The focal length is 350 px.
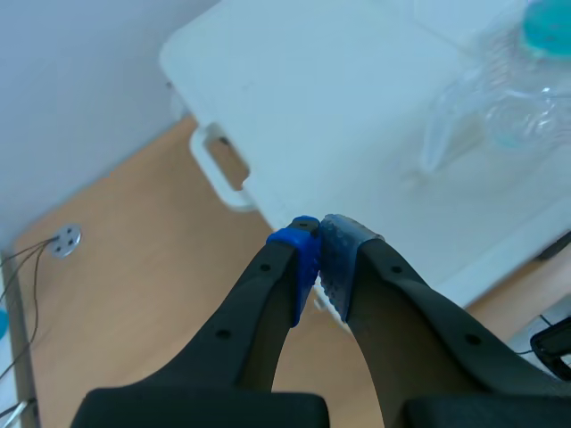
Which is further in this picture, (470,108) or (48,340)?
(48,340)

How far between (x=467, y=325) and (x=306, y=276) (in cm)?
5.6

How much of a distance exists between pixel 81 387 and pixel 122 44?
58.3 centimetres

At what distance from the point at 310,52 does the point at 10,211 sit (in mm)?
677

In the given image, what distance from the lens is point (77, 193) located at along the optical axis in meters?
0.760

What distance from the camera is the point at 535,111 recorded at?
1.043ft

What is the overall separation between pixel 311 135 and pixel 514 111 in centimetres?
19.2

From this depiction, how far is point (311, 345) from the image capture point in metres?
0.492

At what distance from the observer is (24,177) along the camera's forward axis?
676 millimetres

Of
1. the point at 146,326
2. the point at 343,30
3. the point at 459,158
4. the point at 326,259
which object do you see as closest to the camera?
the point at 326,259

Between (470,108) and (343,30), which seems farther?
(343,30)

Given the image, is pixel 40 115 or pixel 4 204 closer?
pixel 40 115

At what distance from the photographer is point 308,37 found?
0.458 meters

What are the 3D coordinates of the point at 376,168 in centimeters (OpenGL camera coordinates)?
(8.4, 5.0, -33.8)

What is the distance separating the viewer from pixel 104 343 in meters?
0.575

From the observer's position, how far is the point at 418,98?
365mm

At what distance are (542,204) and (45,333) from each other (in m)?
0.752

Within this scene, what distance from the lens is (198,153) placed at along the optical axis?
421 mm

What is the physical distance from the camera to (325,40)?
1.461 ft

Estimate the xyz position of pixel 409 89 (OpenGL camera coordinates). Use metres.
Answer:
(0.129, 0.141, -0.374)

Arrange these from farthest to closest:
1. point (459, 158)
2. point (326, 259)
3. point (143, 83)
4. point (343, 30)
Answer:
point (143, 83) → point (343, 30) → point (459, 158) → point (326, 259)

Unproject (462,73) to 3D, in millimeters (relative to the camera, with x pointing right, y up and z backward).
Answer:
(182, 154, -364)

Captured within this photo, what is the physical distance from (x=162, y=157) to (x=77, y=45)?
0.242 metres
